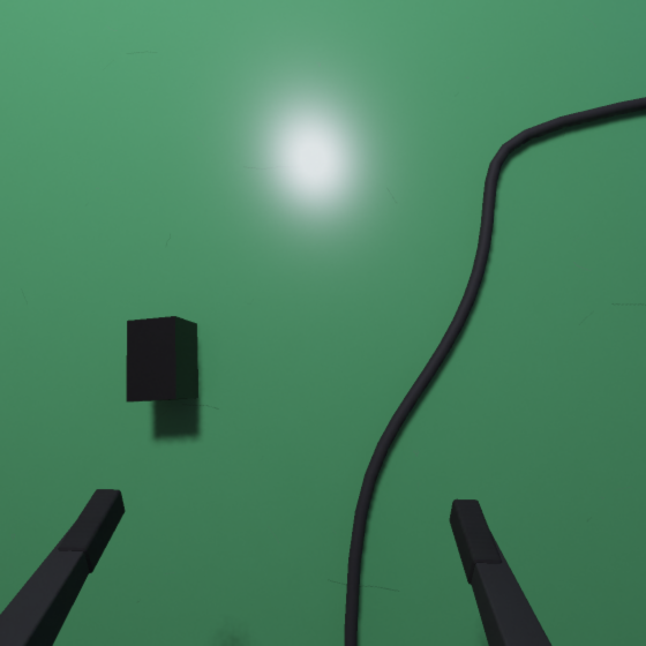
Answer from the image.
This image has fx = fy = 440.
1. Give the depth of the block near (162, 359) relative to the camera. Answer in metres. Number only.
0.201
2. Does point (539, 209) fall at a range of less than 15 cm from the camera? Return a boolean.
false
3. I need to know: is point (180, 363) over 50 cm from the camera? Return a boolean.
false
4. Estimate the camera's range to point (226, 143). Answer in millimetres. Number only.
240
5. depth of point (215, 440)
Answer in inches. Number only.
8.5
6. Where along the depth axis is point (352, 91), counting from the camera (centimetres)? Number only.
23.3
